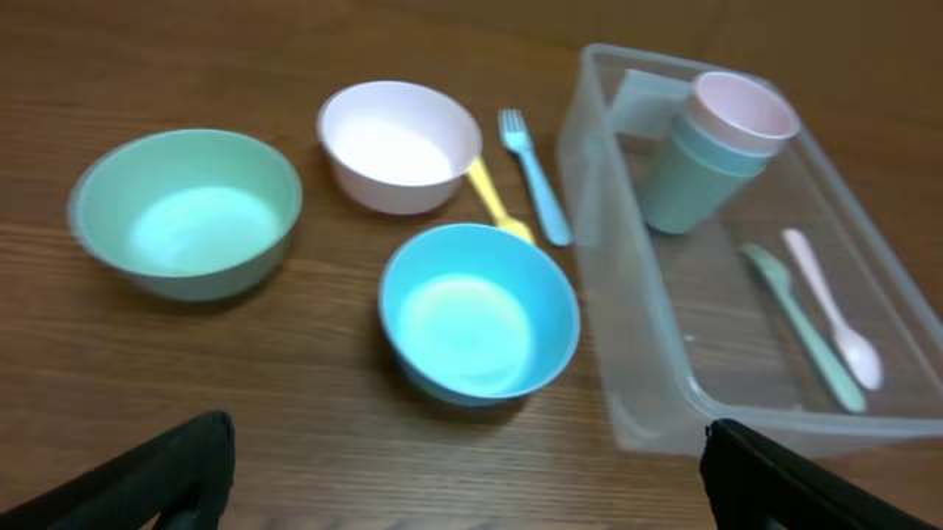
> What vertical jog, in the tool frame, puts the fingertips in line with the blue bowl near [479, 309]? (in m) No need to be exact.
down 0.10 meters
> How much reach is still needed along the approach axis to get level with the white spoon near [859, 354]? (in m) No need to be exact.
~0.18 meters
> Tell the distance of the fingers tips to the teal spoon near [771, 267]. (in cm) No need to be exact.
~39 centimeters
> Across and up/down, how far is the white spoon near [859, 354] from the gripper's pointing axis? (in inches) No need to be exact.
right 10 inches; down 4 inches
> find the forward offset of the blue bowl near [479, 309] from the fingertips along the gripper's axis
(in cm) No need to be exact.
~21 centimeters
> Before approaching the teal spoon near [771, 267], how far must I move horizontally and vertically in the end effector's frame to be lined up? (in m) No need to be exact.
right 0.25 meters; down 0.10 meters
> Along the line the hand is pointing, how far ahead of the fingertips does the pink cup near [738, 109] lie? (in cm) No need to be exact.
~29 centimeters
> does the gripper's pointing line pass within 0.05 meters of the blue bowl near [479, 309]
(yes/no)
no
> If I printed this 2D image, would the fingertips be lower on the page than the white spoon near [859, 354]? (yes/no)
yes
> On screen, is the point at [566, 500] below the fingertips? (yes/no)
yes
